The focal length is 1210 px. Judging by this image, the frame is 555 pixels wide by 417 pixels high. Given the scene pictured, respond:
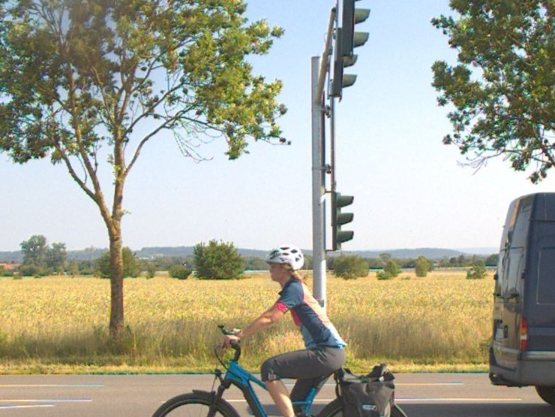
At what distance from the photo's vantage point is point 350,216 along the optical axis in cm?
2500

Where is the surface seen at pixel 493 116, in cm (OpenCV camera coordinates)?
(680, -275, 3813)

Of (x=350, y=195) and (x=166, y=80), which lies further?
(x=166, y=80)

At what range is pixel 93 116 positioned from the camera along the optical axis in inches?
1465

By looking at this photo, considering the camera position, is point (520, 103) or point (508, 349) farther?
point (520, 103)

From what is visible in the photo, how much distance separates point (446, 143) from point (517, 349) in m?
22.1

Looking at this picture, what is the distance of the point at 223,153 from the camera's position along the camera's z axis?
35.6 metres

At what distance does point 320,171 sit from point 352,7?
6318 mm

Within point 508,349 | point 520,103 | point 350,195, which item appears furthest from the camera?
point 520,103

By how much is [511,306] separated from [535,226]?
3.15 feet

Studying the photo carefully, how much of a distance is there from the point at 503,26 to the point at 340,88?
1609 cm

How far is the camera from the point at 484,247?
1419 cm

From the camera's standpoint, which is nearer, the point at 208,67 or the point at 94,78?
the point at 208,67

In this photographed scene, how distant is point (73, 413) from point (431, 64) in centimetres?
2323

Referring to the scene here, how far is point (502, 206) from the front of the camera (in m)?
14.3

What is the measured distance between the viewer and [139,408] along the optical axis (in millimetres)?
15509

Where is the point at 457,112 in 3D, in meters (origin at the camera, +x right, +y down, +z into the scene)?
(5.28, -2.67, 35.52)

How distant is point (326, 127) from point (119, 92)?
33.8 ft

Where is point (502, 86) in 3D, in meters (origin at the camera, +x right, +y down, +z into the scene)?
(5.96, -3.08, 32.12)

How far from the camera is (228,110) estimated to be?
33.6 metres

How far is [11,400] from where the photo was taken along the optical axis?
16623 mm

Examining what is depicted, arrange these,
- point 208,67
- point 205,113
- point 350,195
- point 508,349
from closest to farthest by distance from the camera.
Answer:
point 508,349 → point 350,195 → point 208,67 → point 205,113

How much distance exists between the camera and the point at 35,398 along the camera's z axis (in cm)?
1697
